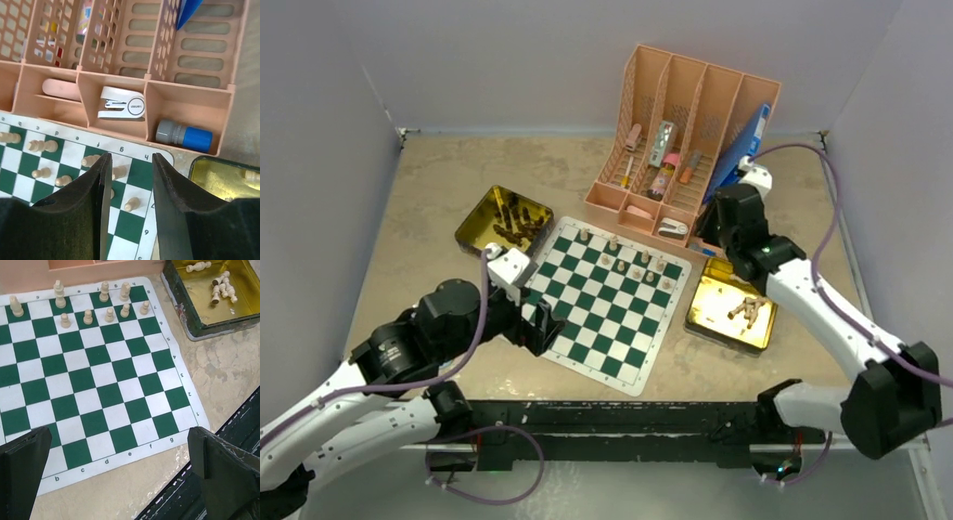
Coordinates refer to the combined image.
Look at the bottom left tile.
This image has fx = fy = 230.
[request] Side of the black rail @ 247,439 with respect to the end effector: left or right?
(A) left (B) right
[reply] B
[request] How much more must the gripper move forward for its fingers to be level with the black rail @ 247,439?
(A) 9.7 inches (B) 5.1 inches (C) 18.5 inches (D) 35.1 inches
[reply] B
